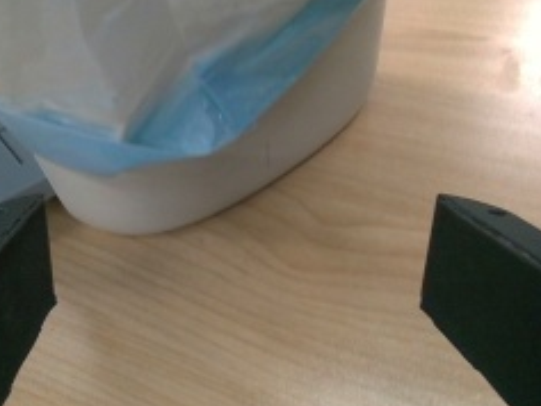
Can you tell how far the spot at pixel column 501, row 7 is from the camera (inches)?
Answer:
12.3 in.
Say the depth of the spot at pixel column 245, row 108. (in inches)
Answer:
5.8 in.
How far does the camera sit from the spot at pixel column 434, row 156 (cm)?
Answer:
22.8 cm.
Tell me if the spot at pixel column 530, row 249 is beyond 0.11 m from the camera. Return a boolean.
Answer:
False
